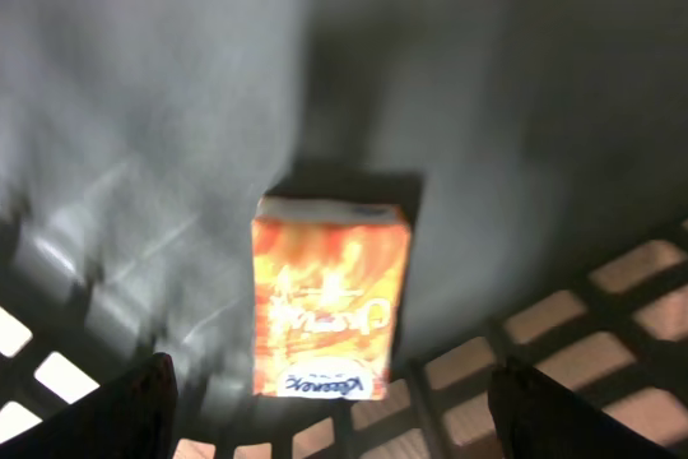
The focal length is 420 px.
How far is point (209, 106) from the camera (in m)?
0.142
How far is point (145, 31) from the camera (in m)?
0.132
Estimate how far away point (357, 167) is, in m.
0.152
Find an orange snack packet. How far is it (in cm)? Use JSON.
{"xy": [330, 244], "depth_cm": 13.5}
